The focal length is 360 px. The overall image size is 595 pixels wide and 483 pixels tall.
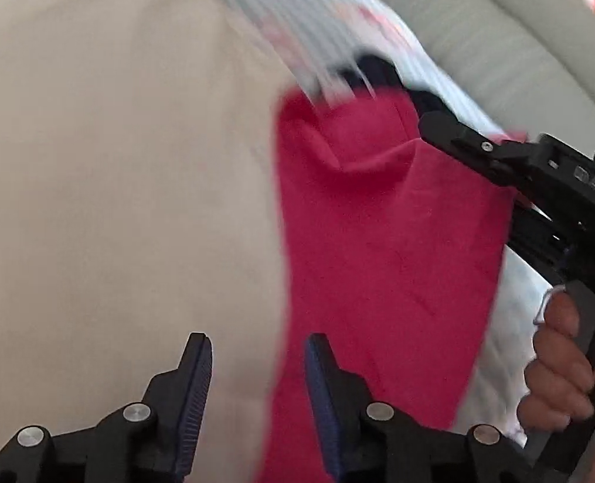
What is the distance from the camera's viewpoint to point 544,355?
0.146 metres

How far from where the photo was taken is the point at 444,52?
2.599ft

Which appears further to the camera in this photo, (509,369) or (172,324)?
(509,369)

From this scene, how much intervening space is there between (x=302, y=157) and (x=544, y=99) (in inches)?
29.24

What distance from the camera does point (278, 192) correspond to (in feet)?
0.758

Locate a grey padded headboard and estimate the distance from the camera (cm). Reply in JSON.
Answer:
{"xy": [498, 20], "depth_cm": 71.0}

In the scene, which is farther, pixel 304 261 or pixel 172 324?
pixel 304 261

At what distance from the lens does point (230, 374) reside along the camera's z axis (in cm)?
15.5

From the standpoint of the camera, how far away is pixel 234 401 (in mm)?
149

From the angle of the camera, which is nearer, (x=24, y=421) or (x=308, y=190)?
(x=24, y=421)

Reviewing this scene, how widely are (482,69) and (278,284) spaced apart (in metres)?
0.842

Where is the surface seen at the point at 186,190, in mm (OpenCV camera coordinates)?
(-64, -30, 204)

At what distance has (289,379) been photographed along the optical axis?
165mm

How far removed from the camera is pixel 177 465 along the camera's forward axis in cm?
6.4

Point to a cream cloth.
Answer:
[29, 155]

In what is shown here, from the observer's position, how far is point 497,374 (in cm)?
25.9

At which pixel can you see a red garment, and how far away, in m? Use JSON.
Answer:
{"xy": [381, 243], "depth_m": 0.223}

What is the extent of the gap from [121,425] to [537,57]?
988mm

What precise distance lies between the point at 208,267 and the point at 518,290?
0.318m

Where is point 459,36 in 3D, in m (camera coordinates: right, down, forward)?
(0.436, -0.528, 0.770)
